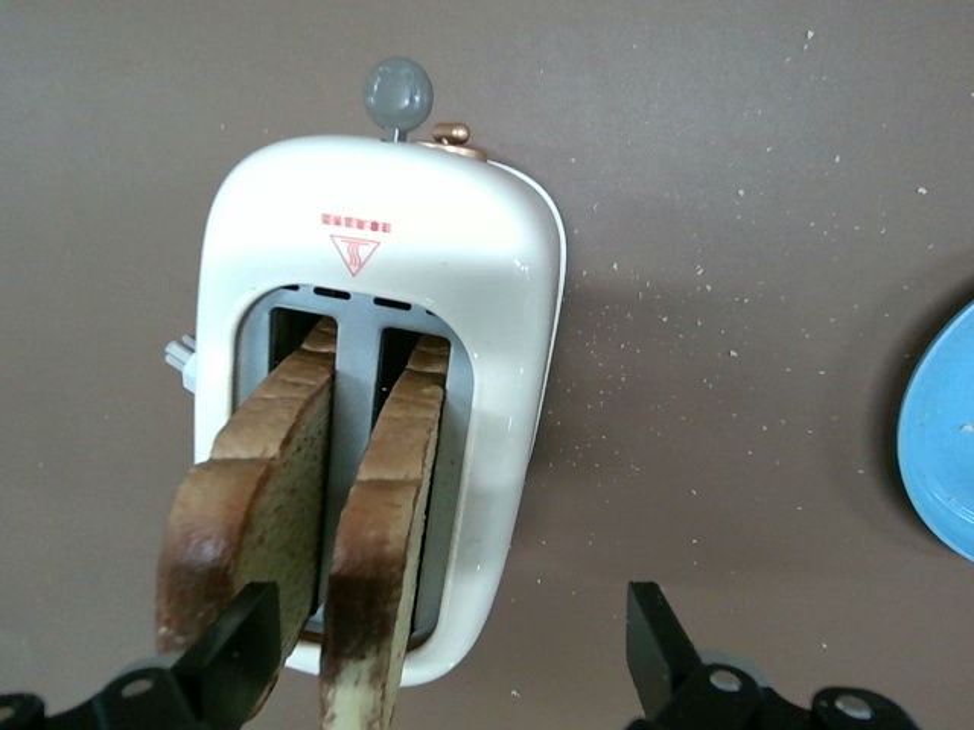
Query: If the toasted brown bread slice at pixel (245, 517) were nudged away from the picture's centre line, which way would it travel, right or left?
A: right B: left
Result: B: left
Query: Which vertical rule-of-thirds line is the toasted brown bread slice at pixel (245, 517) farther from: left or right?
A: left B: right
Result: B: right
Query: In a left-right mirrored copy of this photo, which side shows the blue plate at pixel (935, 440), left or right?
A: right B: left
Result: B: left
